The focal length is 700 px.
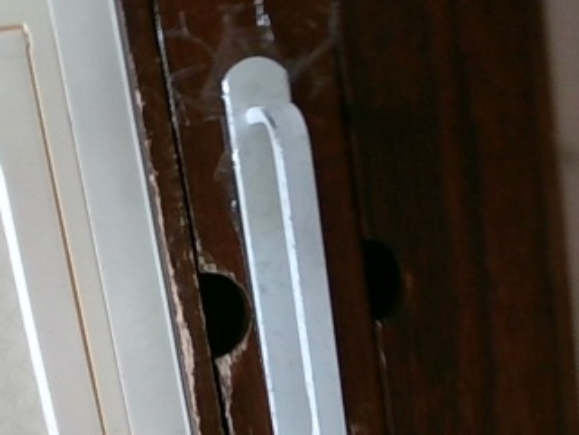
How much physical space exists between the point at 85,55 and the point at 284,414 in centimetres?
18.3

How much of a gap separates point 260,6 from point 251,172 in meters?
0.07

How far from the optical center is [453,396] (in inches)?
14.50

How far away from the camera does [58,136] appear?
0.29 meters

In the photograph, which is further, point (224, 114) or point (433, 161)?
point (433, 161)

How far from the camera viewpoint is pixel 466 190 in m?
0.36

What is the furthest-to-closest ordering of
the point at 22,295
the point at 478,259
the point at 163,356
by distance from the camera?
the point at 478,259 → the point at 163,356 → the point at 22,295

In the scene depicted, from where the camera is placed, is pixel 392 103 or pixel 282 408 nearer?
pixel 282 408

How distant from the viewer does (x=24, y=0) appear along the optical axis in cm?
28.2

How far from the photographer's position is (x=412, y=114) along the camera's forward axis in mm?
351

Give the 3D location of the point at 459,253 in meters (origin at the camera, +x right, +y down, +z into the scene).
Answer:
(0.083, 0.019, 0.365)

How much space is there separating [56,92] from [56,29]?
1.02 inches

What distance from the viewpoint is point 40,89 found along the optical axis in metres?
0.29

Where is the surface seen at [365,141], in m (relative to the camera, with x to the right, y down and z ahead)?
(0.034, -0.035, 0.341)

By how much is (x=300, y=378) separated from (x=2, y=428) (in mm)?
137

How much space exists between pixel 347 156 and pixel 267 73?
0.06 m

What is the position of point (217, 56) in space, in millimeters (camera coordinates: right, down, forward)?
(-32, -69, 308)

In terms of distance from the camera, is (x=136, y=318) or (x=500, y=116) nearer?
(x=136, y=318)

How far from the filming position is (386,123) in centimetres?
34.6

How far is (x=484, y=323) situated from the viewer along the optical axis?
0.37 metres

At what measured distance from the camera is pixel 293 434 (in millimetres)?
324

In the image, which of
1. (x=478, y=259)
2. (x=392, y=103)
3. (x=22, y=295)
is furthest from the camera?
(x=478, y=259)

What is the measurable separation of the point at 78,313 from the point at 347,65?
0.547 feet
